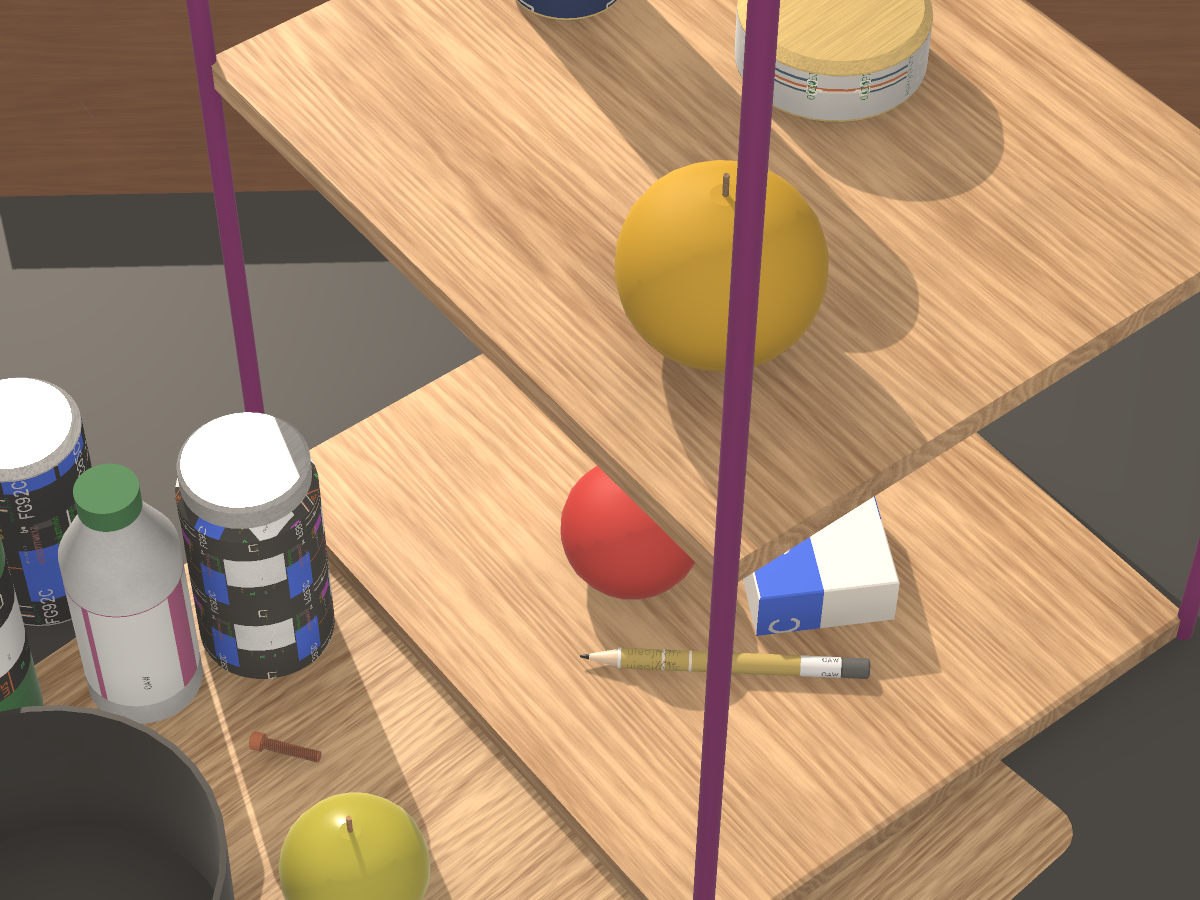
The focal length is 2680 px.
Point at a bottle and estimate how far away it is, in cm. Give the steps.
Position in the image: (129, 599)
Endpoints: (69, 606), (186, 579)
Apparent size = sqrt((186 - 69)^2 + (606 - 579)^2) = 120 px
Physical size ≈ 5.6 cm
Depth = focal length * physical size / apparent size = 2680 * 5.6 / 120 = 125.1 cm
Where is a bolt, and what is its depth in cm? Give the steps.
Position in the image: (282, 747)
Endpoints: (250, 739), (320, 757)
Apparent size = sqrt((320 - 250)^2 + (757 - 739)^2) = 72 px
Physical size ≈ 3.5 cm
Depth = focal length * physical size / apparent size = 2680 * 3.5 / 72 = 130.3 cm
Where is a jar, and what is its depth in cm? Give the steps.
Position in the image: (255, 545)
Endpoints: (185, 553), (324, 537)
Apparent size = sqrt((324 - 185)^2 + (553 - 537)^2) = 140 px
Physical size ≈ 6.6 cm
Depth = focal length * physical size / apparent size = 2680 * 6.6 / 140 = 126.3 cm
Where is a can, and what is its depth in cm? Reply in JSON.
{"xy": [845, 56], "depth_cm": 113.8}
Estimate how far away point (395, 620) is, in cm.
134.3
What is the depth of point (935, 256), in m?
1.11
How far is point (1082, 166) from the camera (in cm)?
114.5
